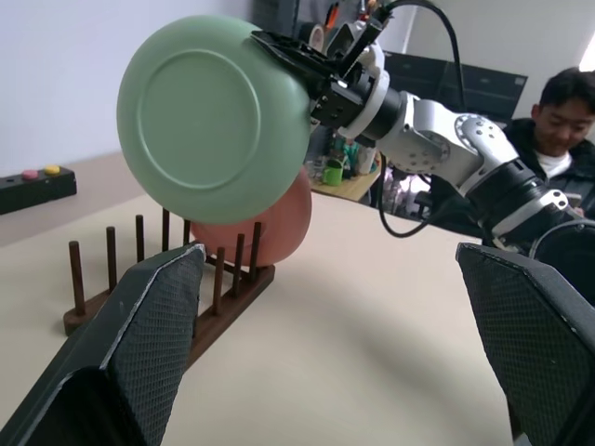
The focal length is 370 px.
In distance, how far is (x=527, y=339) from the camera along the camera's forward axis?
0.234 ft

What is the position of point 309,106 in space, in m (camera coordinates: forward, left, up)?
(0.307, -0.010, 0.101)

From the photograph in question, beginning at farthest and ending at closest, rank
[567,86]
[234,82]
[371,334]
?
[567,86] → [371,334] → [234,82]

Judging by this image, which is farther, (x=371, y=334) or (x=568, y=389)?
(x=371, y=334)

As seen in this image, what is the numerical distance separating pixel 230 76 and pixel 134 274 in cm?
24.0

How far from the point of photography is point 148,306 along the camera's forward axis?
68 mm

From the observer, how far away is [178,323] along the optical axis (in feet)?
0.267

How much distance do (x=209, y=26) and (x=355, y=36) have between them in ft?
0.379

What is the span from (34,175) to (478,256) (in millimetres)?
651

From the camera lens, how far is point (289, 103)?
28.9 centimetres

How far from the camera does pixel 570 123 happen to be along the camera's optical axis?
0.968 metres

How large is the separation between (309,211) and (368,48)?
175 millimetres

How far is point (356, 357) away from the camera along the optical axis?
14.49 inches

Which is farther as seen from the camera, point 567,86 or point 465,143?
point 567,86

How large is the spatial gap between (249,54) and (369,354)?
11.84 inches

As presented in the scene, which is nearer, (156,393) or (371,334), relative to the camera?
(156,393)

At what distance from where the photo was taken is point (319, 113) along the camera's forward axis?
1.014 ft

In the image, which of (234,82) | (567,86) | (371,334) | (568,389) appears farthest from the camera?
(567,86)

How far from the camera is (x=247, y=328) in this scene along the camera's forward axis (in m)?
0.383

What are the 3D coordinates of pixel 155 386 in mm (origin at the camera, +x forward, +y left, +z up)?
(69, 27, -31)

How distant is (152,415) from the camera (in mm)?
68

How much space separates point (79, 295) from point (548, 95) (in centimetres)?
117.0

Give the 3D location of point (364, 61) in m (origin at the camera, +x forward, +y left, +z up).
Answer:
(0.306, -0.057, 0.139)
